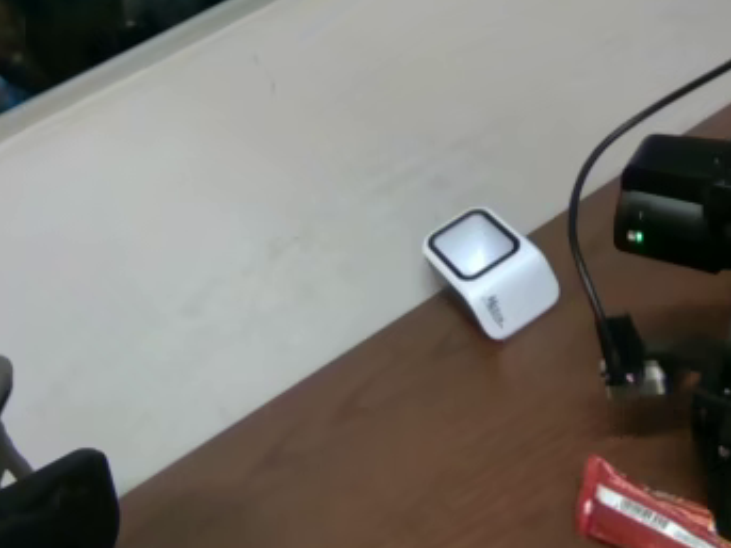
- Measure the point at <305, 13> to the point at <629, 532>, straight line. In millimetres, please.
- ~516 millimeters
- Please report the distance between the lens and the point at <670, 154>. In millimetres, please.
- 354 millimeters, roughly.
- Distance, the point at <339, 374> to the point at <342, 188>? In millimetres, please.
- The distance is about 197 millimeters.
